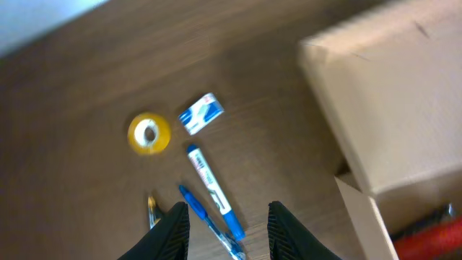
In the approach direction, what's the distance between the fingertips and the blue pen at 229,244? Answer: 5.6 inches.
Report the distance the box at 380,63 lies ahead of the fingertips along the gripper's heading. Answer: 6.2 inches.
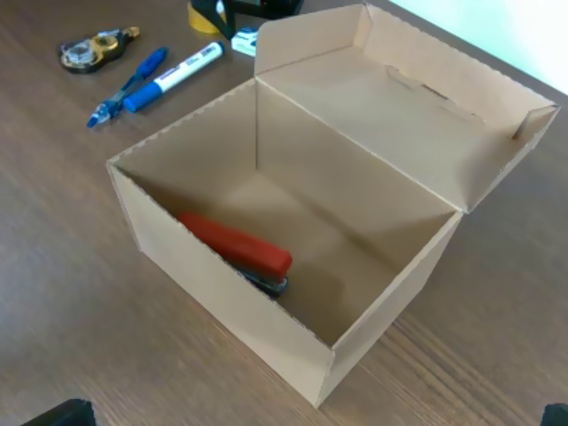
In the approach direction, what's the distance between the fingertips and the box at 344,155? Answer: 10.8 inches.
